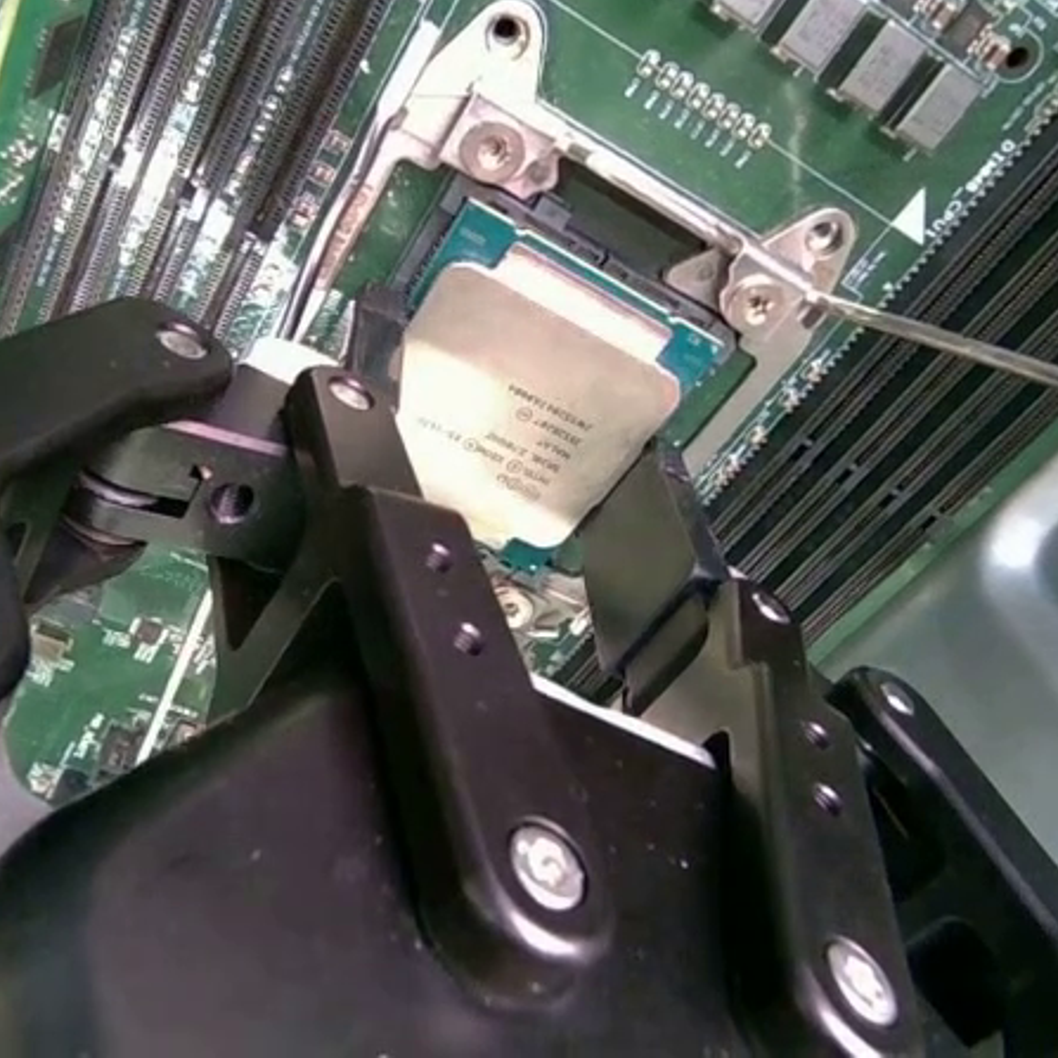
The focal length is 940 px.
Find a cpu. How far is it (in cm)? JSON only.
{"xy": [540, 384], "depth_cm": 14.3}
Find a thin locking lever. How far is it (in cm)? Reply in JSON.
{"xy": [1002, 358], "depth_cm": 10.9}
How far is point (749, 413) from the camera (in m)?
0.156
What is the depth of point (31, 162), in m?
0.125
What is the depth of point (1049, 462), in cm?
16.4
